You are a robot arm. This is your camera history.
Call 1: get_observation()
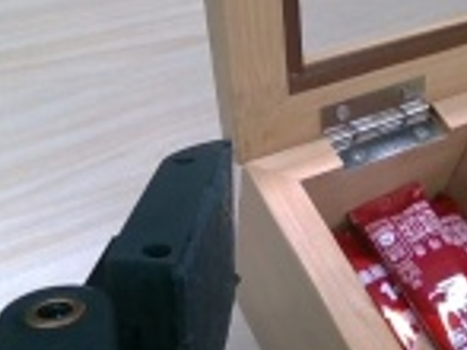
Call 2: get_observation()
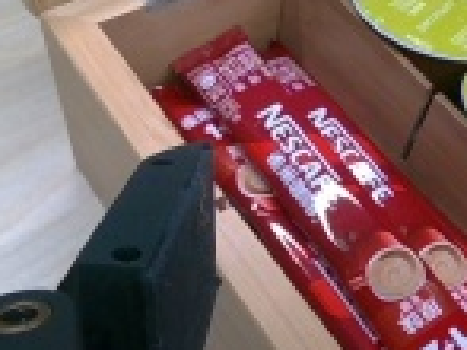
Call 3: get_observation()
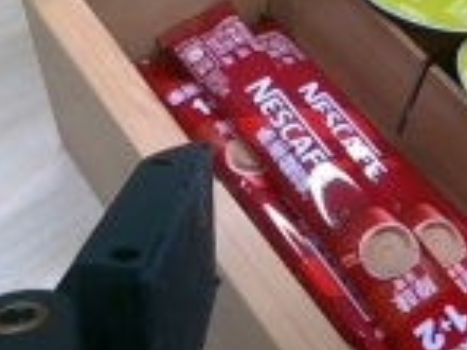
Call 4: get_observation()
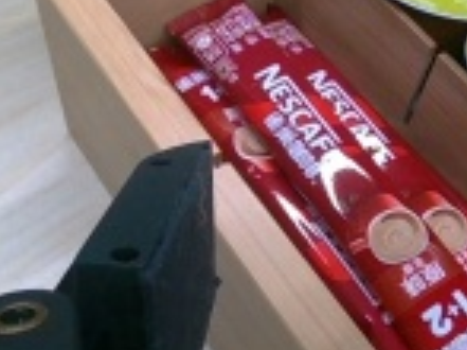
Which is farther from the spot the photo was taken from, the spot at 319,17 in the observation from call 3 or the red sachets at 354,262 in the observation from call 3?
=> The spot at 319,17 in the observation from call 3 is farther.
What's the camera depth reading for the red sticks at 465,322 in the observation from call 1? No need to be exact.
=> Around 190 millimetres.
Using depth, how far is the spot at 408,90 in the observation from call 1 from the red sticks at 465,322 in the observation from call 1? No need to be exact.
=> roughly 73 millimetres
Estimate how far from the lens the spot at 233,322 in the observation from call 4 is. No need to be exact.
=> 176 millimetres.
